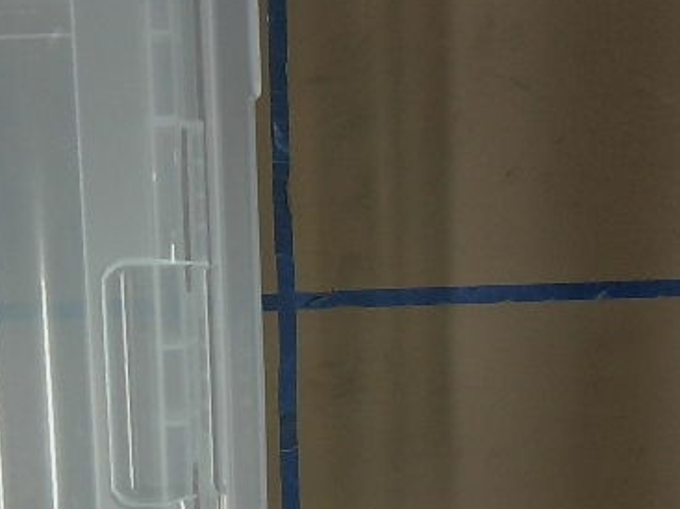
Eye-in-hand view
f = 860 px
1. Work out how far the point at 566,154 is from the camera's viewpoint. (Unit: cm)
~48.5 cm.
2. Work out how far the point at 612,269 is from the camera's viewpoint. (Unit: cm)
~49.3 cm.
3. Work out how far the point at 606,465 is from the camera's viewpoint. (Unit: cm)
~50.1 cm.
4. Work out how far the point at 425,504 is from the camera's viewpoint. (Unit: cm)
~49.0 cm.
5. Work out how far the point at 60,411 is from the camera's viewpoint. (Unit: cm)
~41.8 cm.
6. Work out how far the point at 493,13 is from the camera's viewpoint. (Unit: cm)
~47.5 cm.
